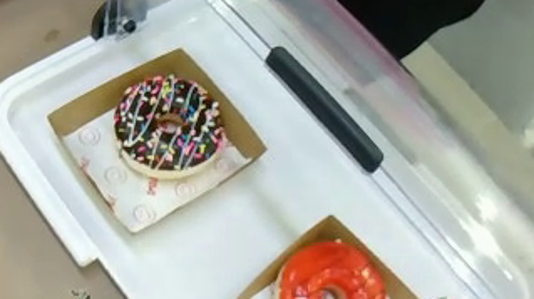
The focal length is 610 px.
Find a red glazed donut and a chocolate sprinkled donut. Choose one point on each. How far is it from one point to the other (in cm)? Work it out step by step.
Red glazed donut: at (327, 268), depth ≈ 46.7 cm
Chocolate sprinkled donut: at (168, 119), depth ≈ 51.2 cm
Gap across the image ≈ 17.6 cm
Depth gap = 51.2 - 46.7 = 4.5 cm
Total distance = sqrt(gap across the image^2 + depth gap^2) = sqrt(17.6^2 + 4.5^2) = 18.2 cm
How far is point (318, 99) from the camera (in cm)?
34.4
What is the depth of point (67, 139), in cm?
50.9
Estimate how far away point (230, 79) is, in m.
0.578
